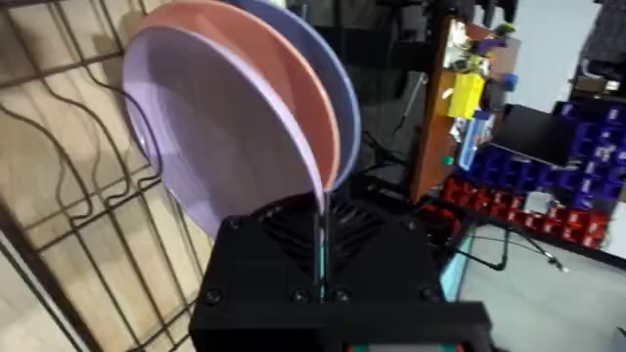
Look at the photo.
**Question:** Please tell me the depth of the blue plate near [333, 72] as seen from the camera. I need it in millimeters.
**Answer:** 241

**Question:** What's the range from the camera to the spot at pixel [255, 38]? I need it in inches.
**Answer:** 8.4

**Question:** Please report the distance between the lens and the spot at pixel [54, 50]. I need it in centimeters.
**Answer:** 24.3

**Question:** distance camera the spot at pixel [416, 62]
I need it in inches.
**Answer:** 56.1

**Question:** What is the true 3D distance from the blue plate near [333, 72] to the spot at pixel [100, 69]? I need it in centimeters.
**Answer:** 17.7

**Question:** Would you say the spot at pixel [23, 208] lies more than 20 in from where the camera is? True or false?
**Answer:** false

